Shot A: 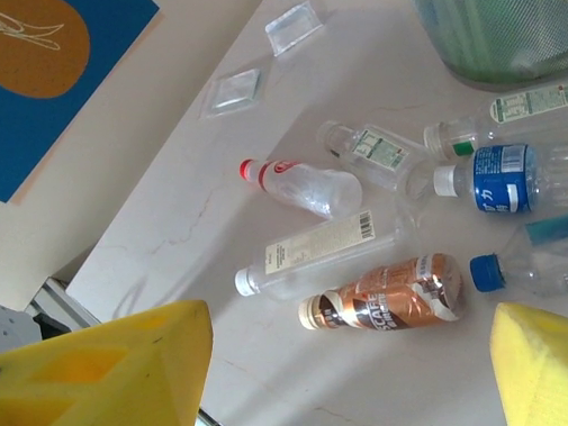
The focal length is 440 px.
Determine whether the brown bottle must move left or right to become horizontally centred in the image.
left
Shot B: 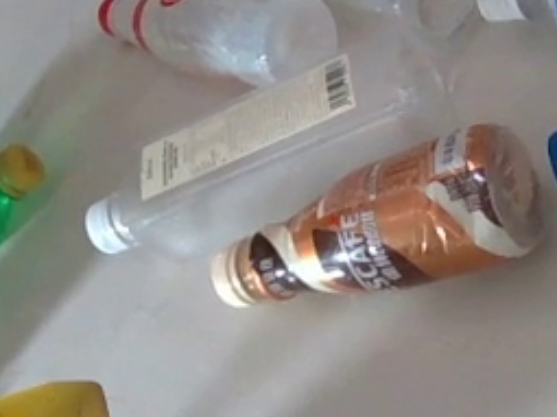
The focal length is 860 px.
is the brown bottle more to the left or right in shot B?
right
